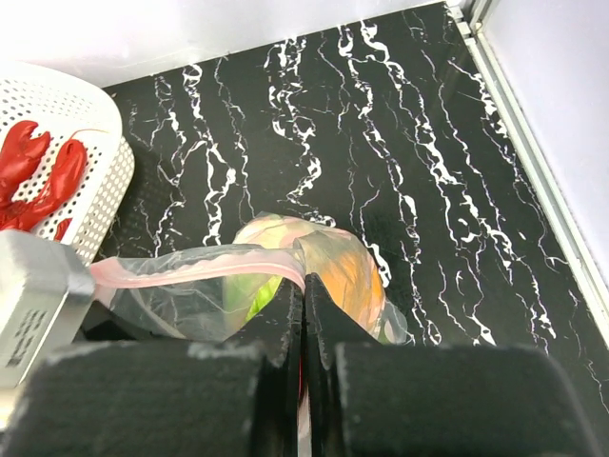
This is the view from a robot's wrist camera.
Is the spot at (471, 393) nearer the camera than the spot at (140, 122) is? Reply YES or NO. YES.
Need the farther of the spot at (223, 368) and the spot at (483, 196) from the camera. The spot at (483, 196).
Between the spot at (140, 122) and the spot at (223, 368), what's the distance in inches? 21 inches.
